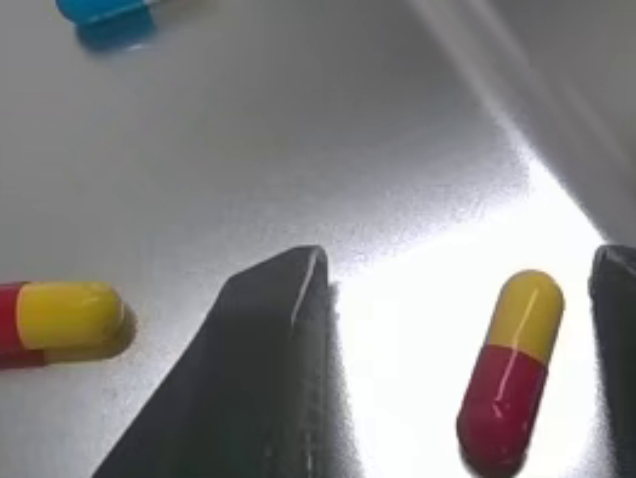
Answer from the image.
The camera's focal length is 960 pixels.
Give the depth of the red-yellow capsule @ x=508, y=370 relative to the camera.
Roughly 96 millimetres.

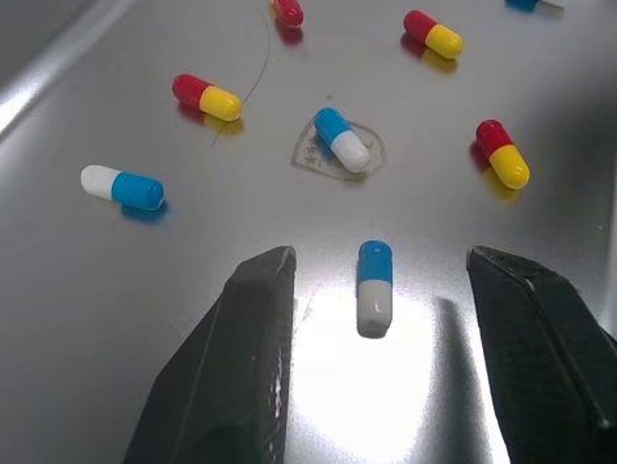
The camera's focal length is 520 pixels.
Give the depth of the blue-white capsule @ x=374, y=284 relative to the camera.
Roughly 109 millimetres.

